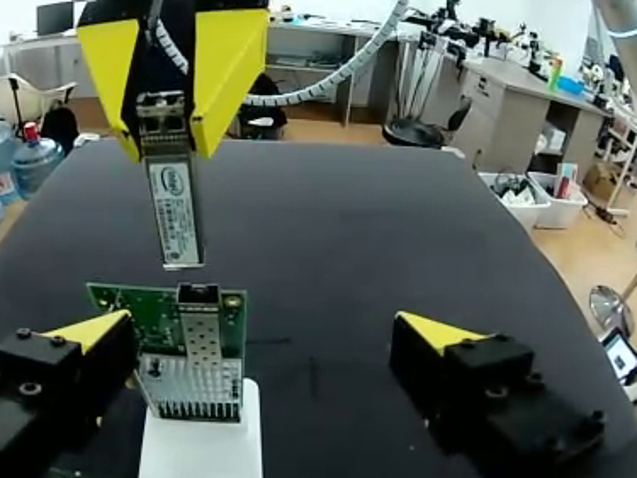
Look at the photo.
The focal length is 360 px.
- How far is pixel x=126, y=291 away from the metal network port @ x=199, y=329, in meters? Leave out the unit.
= 0.033
- How far is pixel x=45, y=286 away from pixel x=420, y=7, in meters? Leave out the unit.
= 2.976
- How far is pixel x=36, y=213 away from pixel x=163, y=439, in meters? Leave out the unit.
= 0.332
